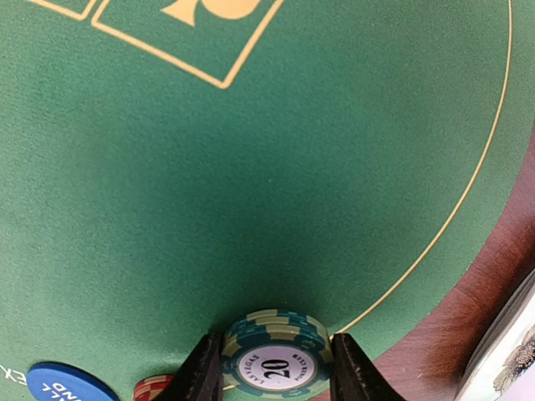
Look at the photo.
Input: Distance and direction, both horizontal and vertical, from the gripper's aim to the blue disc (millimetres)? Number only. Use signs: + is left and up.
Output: (85, -21)
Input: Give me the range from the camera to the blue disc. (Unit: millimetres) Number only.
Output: 83
